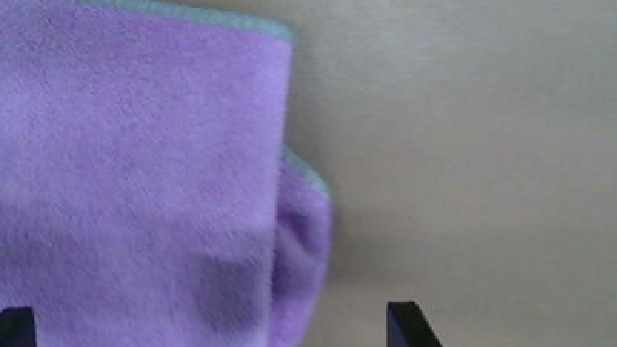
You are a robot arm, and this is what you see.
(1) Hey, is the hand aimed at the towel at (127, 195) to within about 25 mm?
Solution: no
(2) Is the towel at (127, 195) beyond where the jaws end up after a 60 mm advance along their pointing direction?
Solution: no
